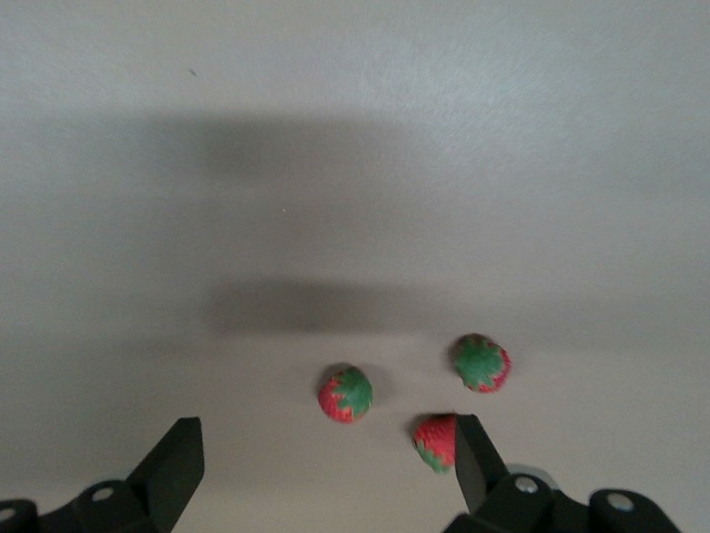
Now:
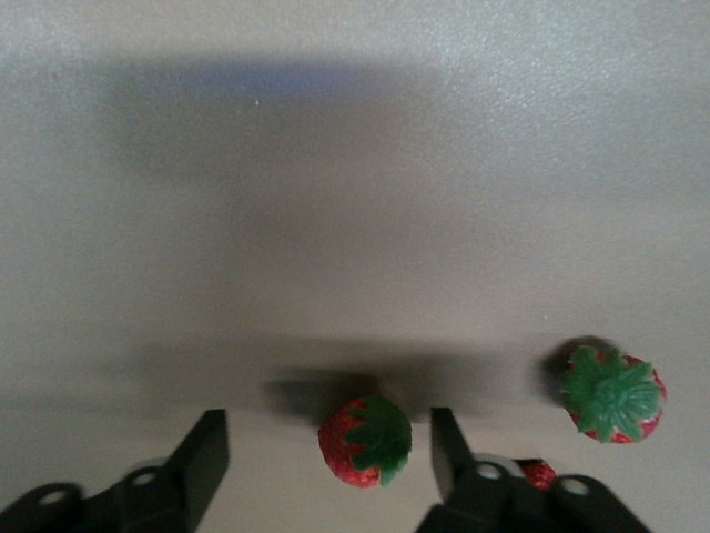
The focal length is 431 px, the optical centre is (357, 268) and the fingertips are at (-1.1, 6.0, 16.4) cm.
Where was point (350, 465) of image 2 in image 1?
[335, 409]
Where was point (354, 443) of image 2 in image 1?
[337, 396]
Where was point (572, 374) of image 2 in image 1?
[461, 354]
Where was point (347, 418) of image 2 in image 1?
[331, 379]
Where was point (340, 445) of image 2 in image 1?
[329, 398]
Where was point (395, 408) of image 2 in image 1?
[359, 376]
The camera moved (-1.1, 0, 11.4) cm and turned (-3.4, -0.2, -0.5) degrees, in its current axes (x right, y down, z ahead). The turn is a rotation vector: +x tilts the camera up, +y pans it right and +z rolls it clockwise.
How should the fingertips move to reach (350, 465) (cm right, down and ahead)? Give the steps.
Match in image 1: (335, 409)
Lens distortion: small
Corrected for the turn = (335, 409) rotated by (3.4, 0.2, 0.5) degrees = (336, 381)
Parallax in y = 381 − 465 = -84 px
Pixels from centre = 381 − 268 = 113 px
Depth = (focal length × move down − pixels from centre × move ahead) ÷ parallax = (431 × 0 − 113 × 11.4) ÷ (-84) = (0 − 1288.2) ÷ (-84) = -1288.2 ÷ (-84) = 15.3 cm
Right of the camera = (x − centre x) × depth ÷ focal length = (350 − 357) × 15.3 ÷ 431 = -0.2 cm
Down from the camera = (y − centre y) × depth ÷ focal length = (465 − 268) × 15.3 ÷ 431 = 7.0 cm
Offset = (right, down, depth) − fingertips = (-0.2, 7.0, 15.3) − (-1.1, 6.0, 16.4) = (0.9, 1.0, -1.1) cm
Would the fingertips close on that exact spot? maybe
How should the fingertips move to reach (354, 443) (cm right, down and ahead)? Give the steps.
Match in image 1: (337, 396)
Lens distortion: small
Corrected for the turn = (337, 396) rotated by (3.4, 0.2, 0.5) degrees = (338, 368)
Parallax in y = 368 − 443 = -75 px
Pixels from centre = 368 − 268 = 100 px
Depth = (focal length × move down − pixels from centre × move ahead) ÷ parallax = (431 × 0 − 100 × 11.4) ÷ (-75) = (0 − 1140) ÷ (-75) = -1140 ÷ (-75) = 15.2 cm
Right of the camera = (x − centre x) × depth ÷ focal length = (354 − 357) × 15.2 ÷ 431 = -0.1 cm
Down from the camera = (y − centre y) × depth ÷ focal length = (443 − 268) × 15.2 ÷ 431 = 6.2 cm
Offset = (right, down, depth) − fingertips = (-0.1, 6.2, 15.2) − (-1.1, 6.0, 16.4) = (1.0, 0.2, -1.2) cm
Would the fingertips close on that exact spot? yes
